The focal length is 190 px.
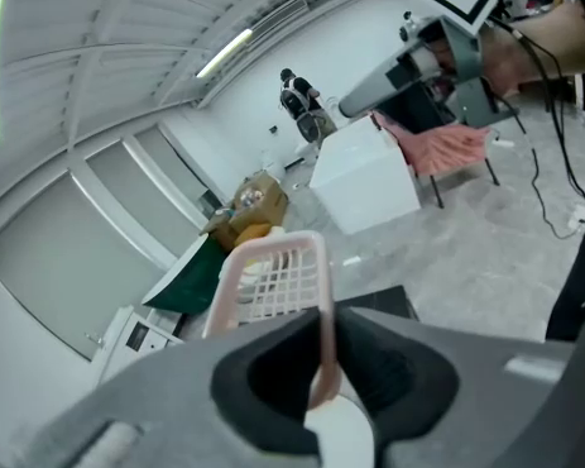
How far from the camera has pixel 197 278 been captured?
7.657 feet

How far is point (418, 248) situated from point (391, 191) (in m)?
0.486

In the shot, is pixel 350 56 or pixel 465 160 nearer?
pixel 465 160

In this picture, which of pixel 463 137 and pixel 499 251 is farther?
pixel 463 137

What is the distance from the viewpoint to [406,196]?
1331 millimetres

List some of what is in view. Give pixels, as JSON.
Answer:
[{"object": "pink soap dish", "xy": [274, 282]}]

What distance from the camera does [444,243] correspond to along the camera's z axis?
104.5 centimetres

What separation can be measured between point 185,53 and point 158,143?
1.679 meters

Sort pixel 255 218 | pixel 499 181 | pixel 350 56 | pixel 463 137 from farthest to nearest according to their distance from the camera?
pixel 350 56, pixel 255 218, pixel 499 181, pixel 463 137

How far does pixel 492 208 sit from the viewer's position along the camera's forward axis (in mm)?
903

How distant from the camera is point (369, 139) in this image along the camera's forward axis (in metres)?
1.515

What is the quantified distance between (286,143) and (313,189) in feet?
11.676

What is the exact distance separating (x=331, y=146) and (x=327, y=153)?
212 millimetres

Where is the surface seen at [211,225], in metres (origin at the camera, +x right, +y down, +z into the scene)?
(-1.242, -0.111, 2.897)

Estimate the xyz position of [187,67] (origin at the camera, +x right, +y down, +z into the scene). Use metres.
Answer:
(-1.774, -2.538, 2.258)

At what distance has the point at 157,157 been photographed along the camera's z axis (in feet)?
9.989

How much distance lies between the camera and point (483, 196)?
0.999m

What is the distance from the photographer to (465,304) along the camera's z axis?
29.61 inches
